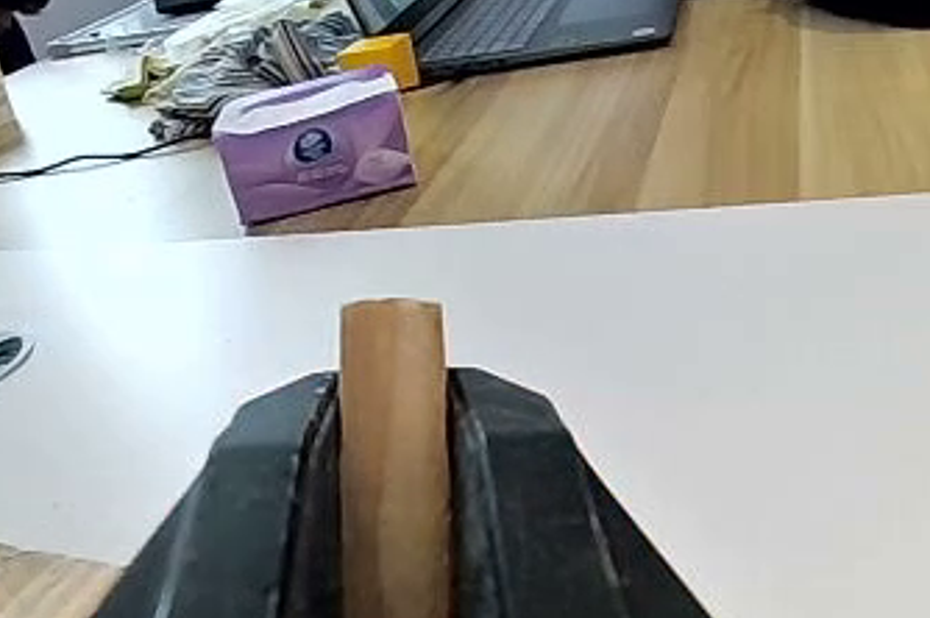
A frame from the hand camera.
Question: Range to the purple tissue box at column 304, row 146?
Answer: 54.0 centimeters from the camera.

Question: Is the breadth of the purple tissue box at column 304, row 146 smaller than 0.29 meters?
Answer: yes

